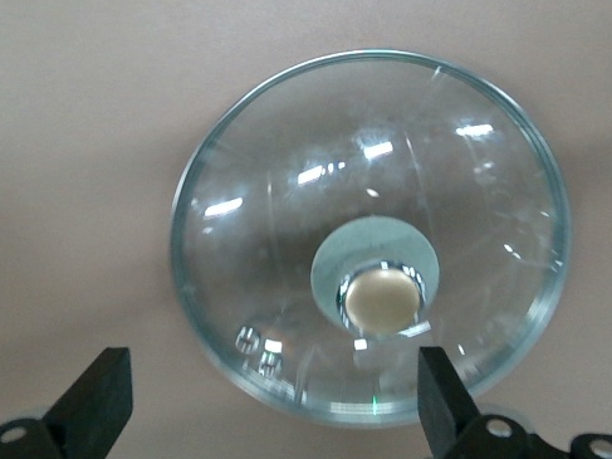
Tell me if the smooth tan knob @ (x=380, y=298) would slide into a 2cm opening without touching the sides.
Options: Yes | No
No
The smooth tan knob @ (x=380, y=298) is how far from the camera?
Options: 11.6cm | 23.8cm
23.8cm
